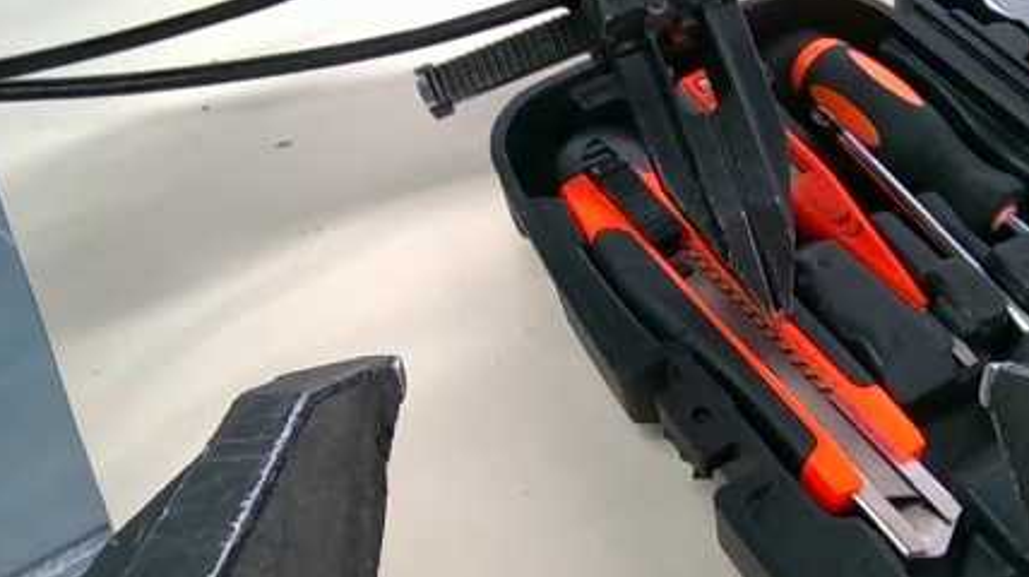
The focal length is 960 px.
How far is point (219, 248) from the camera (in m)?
0.29
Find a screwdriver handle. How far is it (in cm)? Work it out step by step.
Pixel: (861, 90)
Edges: (875, 156), (922, 97)
Size in the image = √((922 − 875)² + (156 − 97)²) = 75 px
Real size ≈ 2.2 cm
Depth = focal length × real size ÷ size in the image = 960 × 2.2 ÷ 75 = 28.2 cm
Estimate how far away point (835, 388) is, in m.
0.22
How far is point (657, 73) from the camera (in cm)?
22.7
